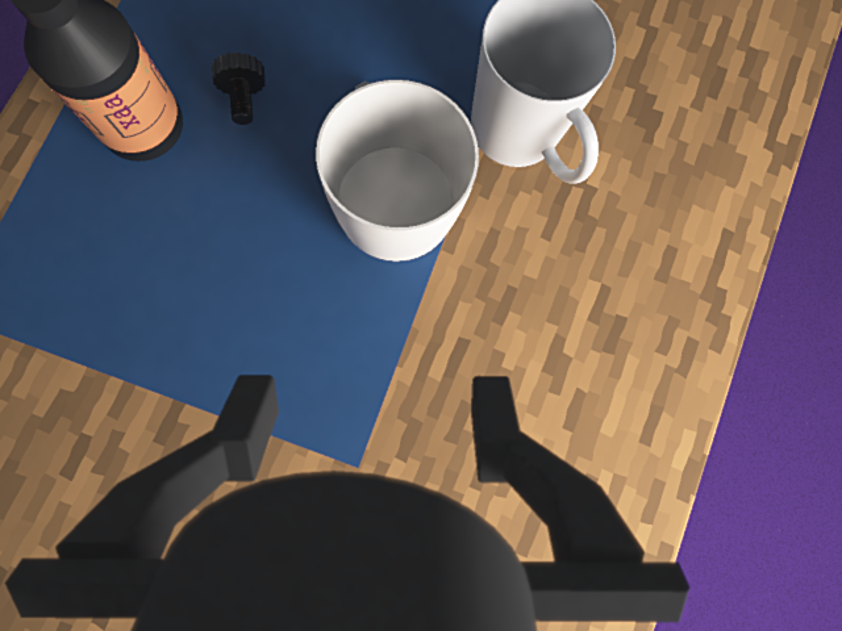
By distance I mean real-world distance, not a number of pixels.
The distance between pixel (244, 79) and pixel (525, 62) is 213 mm.
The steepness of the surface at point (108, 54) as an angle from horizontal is 57°.
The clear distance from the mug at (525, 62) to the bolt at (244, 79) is 158 mm.
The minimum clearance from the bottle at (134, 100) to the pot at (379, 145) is 123 mm.
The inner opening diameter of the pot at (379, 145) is 98 mm.
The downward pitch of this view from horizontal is 78°.
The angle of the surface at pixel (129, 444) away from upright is 90°.
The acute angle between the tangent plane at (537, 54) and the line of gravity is 3°.
